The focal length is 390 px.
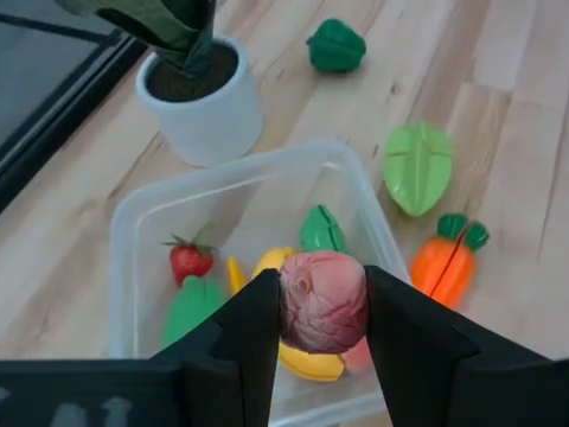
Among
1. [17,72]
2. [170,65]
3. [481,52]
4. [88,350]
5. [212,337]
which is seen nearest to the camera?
[212,337]

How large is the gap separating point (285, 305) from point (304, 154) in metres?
0.179

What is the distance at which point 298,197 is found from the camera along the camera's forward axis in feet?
1.063

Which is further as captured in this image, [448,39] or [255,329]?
[448,39]

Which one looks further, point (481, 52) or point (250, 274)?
point (481, 52)

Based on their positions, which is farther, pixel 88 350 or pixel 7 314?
pixel 7 314

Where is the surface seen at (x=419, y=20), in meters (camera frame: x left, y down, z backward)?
(-0.148, -0.211, -0.420)

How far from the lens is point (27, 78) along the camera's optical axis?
172.3cm

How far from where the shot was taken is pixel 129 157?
0.375 metres

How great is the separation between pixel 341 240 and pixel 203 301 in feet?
0.337

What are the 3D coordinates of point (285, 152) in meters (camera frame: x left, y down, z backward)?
(0.000, -0.042, -0.262)

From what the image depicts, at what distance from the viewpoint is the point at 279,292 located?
97 mm

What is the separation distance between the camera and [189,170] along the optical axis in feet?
1.173

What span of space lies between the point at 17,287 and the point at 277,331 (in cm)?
31.8

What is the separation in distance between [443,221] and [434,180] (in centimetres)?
3.7

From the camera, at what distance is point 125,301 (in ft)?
0.737

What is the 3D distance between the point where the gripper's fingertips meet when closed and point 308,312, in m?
0.018

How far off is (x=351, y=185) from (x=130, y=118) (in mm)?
268

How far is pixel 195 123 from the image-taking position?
1.008 ft

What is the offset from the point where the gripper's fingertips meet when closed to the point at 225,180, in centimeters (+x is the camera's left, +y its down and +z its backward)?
(5.0, -4.2, -15.5)

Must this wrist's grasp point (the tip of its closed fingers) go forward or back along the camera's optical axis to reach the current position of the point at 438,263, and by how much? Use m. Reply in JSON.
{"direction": "forward", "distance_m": 0.131}

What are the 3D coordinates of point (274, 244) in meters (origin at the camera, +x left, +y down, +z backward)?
(0.008, 0.025, -0.303)

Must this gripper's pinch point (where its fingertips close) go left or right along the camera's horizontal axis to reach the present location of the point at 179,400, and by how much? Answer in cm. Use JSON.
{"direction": "left", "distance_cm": 2.0}

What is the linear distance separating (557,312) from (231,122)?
0.272m

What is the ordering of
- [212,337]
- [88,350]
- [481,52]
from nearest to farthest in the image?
[212,337] < [88,350] < [481,52]

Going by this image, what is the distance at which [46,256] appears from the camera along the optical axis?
32.9 centimetres

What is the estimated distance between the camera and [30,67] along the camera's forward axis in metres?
1.767
